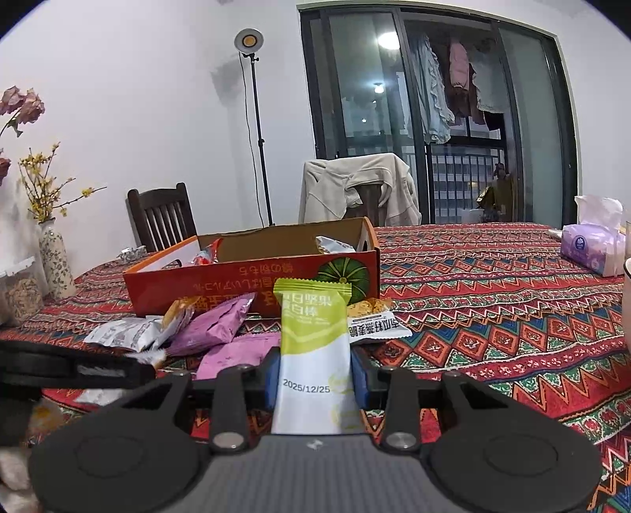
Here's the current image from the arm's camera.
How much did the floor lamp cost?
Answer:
Can't tell from the photo.
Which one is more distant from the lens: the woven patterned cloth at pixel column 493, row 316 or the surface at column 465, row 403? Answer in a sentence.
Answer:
It's the woven patterned cloth at pixel column 493, row 316.
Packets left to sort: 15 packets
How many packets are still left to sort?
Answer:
15 packets
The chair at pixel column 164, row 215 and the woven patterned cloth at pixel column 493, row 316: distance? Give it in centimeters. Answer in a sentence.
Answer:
I'd say 122.0 cm.
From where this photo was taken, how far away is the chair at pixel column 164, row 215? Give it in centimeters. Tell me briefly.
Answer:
About 110.1 cm from the camera.
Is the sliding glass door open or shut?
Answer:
The sliding door is open.
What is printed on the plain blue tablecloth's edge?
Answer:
The tablecloth isn't plain blue; it's mostly red and patterned.
